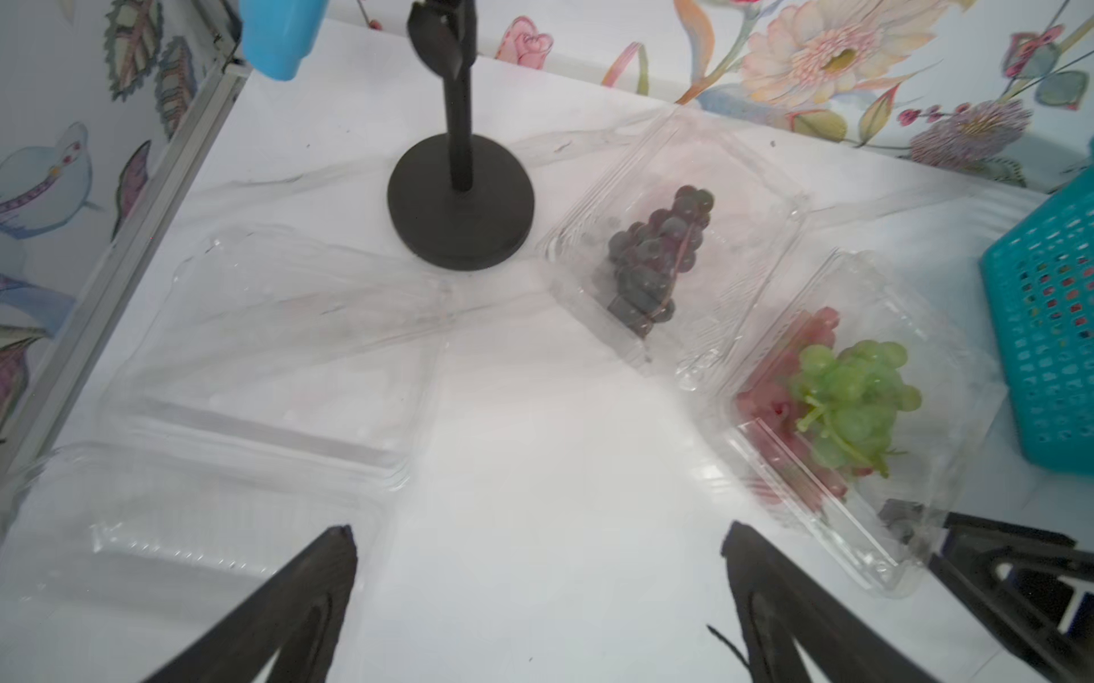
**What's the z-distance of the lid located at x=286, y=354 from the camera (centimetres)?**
~24.8 centimetres

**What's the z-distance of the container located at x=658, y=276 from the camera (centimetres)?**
~23.7 centimetres

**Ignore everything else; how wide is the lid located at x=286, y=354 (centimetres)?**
~17.8 centimetres

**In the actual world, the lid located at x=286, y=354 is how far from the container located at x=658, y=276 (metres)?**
~0.242 metres

